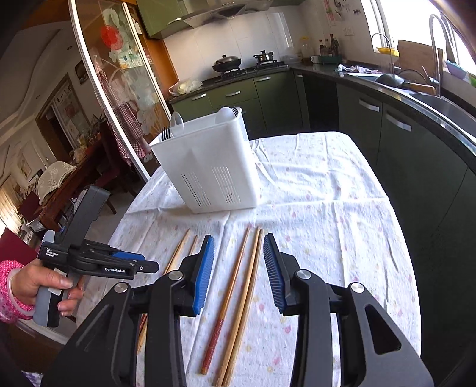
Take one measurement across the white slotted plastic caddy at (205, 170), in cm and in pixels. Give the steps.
Actual size ≈ 16.8 cm
Endpoints: (197, 117), (212, 212)
Size in pixels = sqrt((212 - 197)^2 + (212 - 117)^2) = 96 px
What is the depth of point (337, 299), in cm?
6.2
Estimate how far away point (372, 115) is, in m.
0.54
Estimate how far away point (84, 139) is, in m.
1.75
